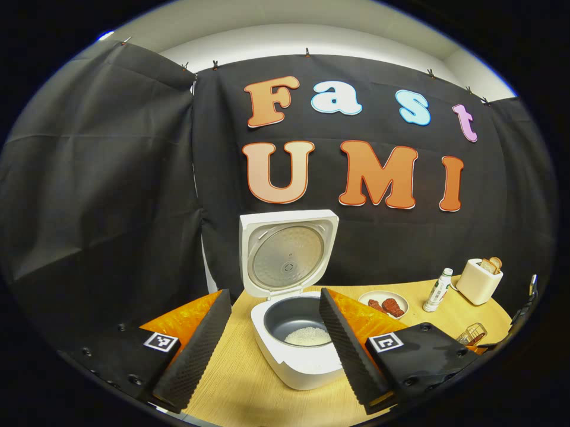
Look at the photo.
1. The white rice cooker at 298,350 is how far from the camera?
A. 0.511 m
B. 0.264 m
B
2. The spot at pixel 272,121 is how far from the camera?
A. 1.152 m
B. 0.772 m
B
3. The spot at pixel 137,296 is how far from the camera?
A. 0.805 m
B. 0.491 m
B
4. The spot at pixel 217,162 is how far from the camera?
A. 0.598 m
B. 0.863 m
B
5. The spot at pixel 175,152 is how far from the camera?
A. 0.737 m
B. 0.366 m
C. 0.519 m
A
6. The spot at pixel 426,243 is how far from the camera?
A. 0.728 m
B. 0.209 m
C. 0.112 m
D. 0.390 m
A
